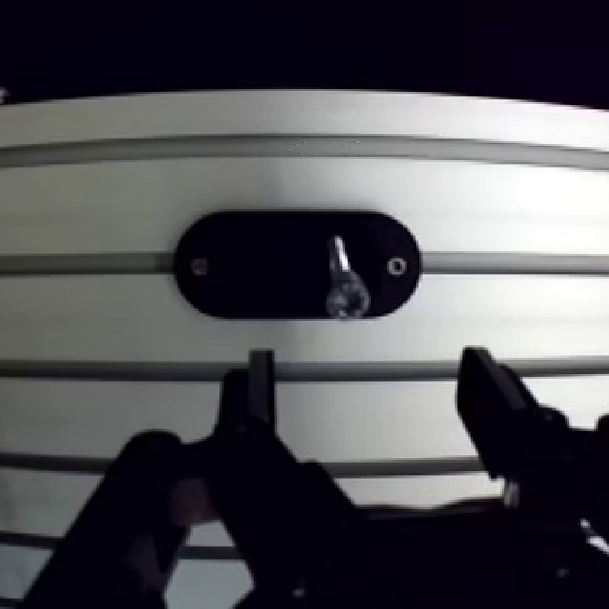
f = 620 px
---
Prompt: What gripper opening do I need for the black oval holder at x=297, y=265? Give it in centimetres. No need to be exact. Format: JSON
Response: {"estimate_cm": 4}

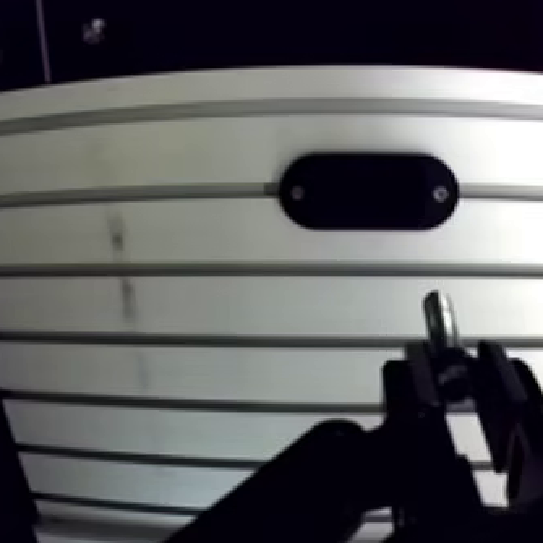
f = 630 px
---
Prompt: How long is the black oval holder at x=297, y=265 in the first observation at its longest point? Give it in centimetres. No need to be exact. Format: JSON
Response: {"estimate_cm": 10}

